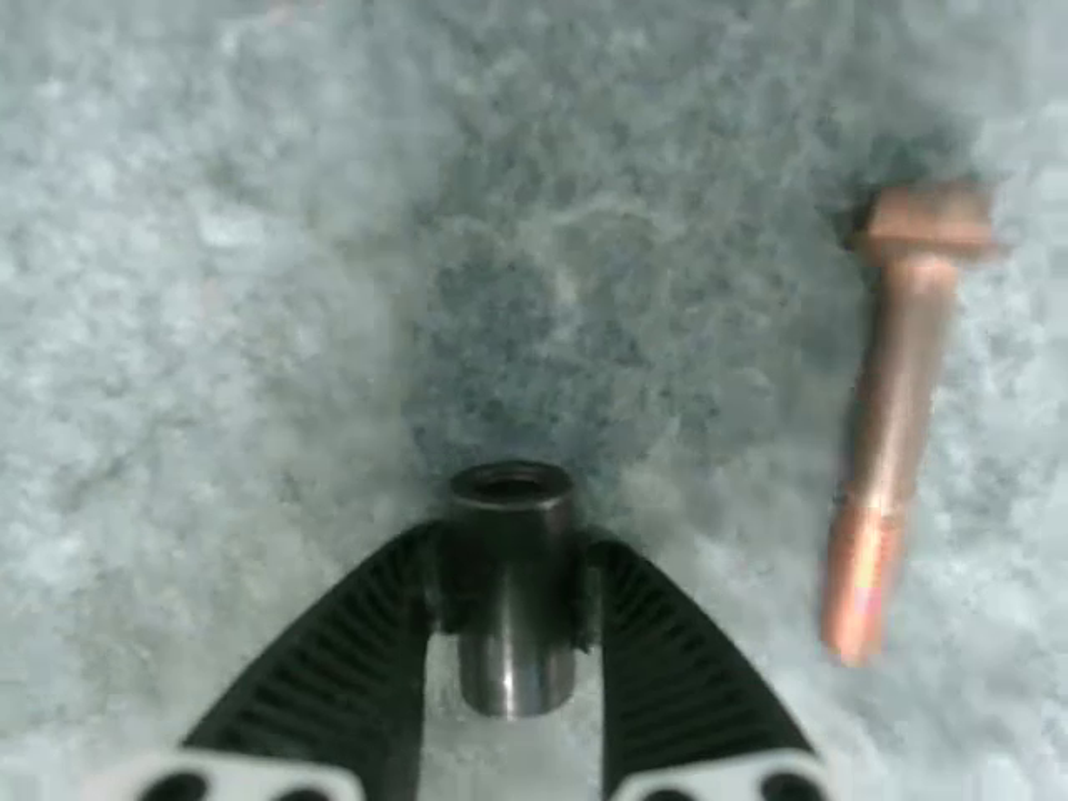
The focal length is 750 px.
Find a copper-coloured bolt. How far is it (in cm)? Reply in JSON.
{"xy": [893, 419], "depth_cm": 10.5}
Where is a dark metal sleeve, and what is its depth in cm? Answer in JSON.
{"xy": [509, 609], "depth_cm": 10.4}
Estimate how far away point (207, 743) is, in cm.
7.7
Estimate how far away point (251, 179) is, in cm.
9.8
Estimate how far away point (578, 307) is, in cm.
10.5
